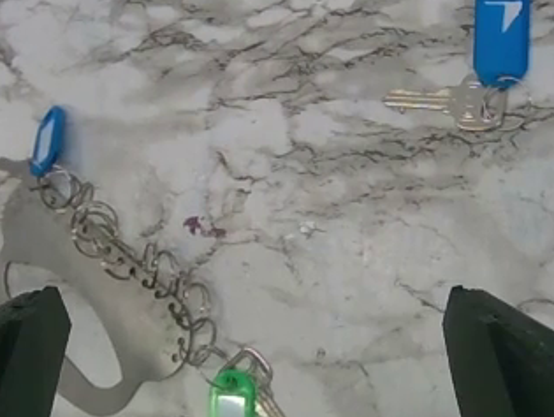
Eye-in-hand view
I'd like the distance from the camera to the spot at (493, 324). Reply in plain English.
Its depth is about 12.0 cm.
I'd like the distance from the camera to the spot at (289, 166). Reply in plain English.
Its depth is about 32.4 cm.
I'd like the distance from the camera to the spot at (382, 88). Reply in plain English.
Its depth is about 31.1 cm.
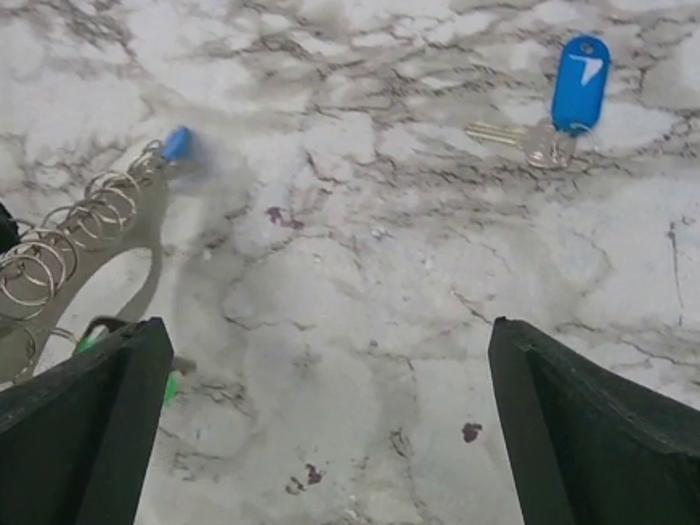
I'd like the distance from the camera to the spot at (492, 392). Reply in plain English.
Its depth is about 27.9 cm.
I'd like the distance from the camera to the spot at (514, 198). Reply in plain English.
Its depth is about 29.4 cm.
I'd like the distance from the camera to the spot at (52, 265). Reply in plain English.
Its depth is about 22.8 cm.
